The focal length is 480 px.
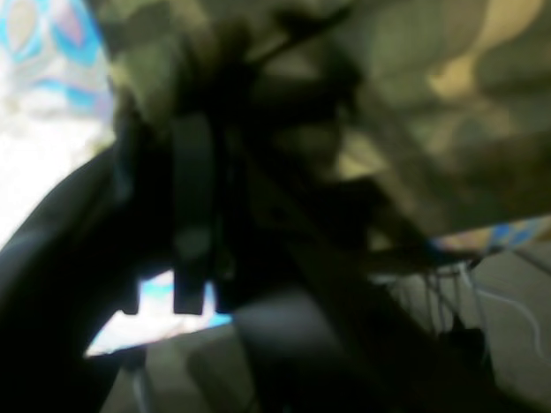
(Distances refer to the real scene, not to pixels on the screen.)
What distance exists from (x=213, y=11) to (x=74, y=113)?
0.067 m

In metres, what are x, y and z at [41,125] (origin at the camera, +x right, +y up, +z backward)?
(-0.087, 0.030, -0.164)

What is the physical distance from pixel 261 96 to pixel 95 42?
0.200 feet

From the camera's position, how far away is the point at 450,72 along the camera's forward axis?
0.471 ft

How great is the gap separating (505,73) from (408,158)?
0.034m

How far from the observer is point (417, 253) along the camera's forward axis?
0.175m

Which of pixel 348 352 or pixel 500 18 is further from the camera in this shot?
pixel 500 18

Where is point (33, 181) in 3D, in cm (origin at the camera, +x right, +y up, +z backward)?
(-9.5, 1.0, -17.5)

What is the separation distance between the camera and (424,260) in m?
0.177

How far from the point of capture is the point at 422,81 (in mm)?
144

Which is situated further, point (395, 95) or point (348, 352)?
point (395, 95)

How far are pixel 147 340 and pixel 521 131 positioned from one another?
0.160 metres

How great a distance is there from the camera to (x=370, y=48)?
13.8 cm

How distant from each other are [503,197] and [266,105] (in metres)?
0.084

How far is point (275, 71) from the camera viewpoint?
0.457 ft

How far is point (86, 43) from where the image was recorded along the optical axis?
0.151 meters

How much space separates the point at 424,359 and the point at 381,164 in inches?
3.79

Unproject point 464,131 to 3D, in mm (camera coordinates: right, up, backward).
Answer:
(54, 23, -154)

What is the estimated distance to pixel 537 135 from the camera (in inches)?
6.29

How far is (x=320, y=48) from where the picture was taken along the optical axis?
0.448 feet
